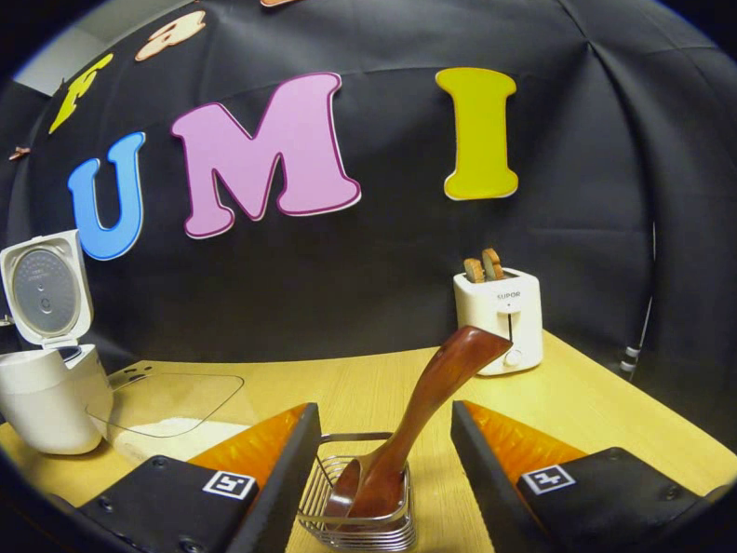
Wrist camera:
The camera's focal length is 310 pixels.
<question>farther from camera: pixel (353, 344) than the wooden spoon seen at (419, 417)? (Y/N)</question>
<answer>Y</answer>
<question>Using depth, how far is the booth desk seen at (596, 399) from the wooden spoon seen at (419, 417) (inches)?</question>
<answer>12.8 inches</answer>
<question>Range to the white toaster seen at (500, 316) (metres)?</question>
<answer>0.396 metres</answer>
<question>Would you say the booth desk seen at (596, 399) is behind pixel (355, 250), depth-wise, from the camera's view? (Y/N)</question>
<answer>N</answer>
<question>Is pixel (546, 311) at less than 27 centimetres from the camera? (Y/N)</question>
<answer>N</answer>
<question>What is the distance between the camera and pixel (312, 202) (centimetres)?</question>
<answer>50.4 centimetres</answer>
